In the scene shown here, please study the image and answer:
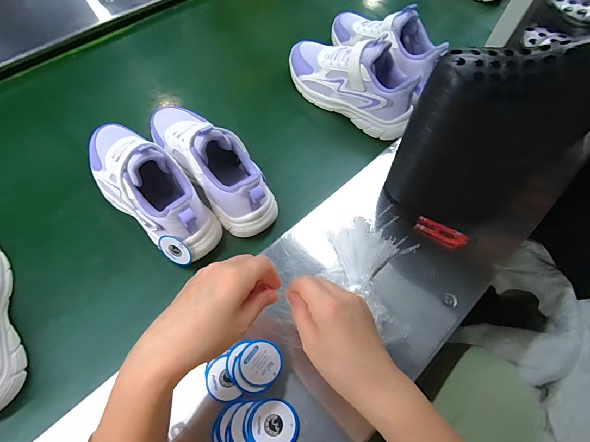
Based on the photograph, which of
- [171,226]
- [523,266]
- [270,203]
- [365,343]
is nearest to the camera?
[365,343]

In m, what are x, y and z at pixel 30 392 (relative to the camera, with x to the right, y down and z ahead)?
(-0.302, 0.197, 0.391)

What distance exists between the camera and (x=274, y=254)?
1.478 ft

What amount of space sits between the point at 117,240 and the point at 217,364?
234 millimetres

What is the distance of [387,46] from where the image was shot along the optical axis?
20.03 inches

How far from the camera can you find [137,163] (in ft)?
1.294

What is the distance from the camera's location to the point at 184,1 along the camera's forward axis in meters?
0.734

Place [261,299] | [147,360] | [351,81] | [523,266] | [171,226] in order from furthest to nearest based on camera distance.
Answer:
[523,266], [351,81], [171,226], [261,299], [147,360]

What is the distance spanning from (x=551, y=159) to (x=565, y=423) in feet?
2.445

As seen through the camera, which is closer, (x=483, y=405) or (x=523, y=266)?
(x=483, y=405)

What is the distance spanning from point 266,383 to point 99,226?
0.323 metres

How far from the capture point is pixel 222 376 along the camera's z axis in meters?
0.377

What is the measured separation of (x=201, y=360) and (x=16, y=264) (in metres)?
0.362

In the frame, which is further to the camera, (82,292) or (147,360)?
(82,292)

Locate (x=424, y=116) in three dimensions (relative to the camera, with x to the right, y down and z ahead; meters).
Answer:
(0.151, -0.122, 0.395)

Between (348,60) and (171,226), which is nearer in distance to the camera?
(171,226)

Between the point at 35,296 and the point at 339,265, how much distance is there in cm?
39.3

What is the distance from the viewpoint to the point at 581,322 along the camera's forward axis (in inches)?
34.09

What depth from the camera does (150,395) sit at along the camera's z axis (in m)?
0.240

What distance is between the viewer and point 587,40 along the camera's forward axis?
0.328 meters

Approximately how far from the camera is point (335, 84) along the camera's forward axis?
1.866 feet

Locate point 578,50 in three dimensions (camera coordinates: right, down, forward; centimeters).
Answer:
(27.5, -16.6, 32.8)

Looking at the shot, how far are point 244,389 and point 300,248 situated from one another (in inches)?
7.05
